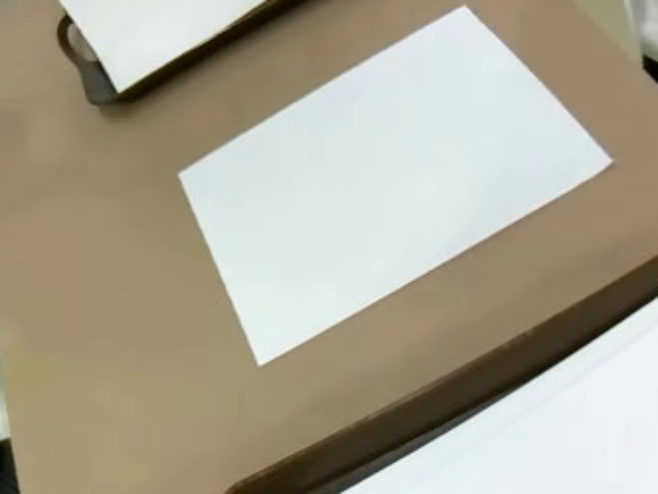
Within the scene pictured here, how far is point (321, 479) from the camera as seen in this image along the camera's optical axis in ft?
1.429

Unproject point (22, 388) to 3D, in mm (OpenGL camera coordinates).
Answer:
(-261, -119, -563)

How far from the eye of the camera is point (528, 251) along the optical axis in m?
0.481

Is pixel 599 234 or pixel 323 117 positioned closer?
pixel 599 234

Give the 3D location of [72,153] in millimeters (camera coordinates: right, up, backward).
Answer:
(-257, 98, -686)

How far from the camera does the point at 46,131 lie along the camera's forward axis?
722mm

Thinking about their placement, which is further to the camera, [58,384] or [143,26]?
[143,26]

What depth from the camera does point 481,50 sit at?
0.583 meters

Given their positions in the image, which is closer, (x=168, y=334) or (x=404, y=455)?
(x=404, y=455)

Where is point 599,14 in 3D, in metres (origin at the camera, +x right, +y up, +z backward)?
(0.665, 0.570, -1.602)

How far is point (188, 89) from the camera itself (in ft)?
2.206

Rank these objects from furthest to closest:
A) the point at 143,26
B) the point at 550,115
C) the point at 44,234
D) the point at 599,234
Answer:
the point at 143,26 > the point at 44,234 > the point at 550,115 > the point at 599,234

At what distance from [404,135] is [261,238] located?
13.9cm

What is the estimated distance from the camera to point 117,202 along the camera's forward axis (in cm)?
63.1

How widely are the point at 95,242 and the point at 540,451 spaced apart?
16.37 inches

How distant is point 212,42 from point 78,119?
0.166m

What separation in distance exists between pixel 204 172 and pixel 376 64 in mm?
177

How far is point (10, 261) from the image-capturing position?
64.1 cm

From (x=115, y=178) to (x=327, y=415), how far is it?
321 mm

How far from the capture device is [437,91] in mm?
574

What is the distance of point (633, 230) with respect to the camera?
46.4cm

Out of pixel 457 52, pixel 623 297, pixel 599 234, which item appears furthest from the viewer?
pixel 457 52

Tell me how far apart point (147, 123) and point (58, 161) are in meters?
0.107
